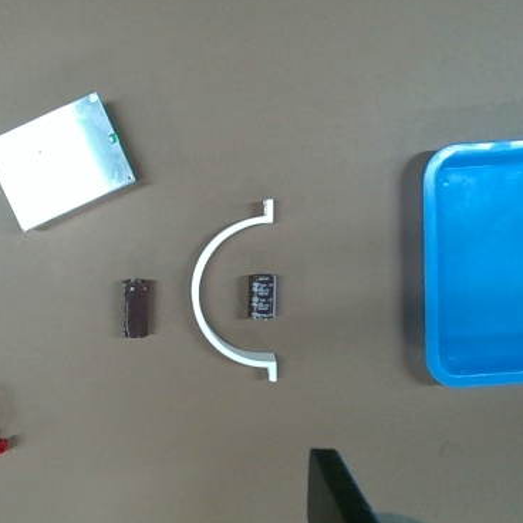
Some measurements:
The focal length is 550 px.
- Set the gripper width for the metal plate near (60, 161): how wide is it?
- Maybe 0.130m.
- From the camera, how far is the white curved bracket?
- The depth is 0.609m.
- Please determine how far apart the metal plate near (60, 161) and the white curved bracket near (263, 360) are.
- Close to 0.305m.
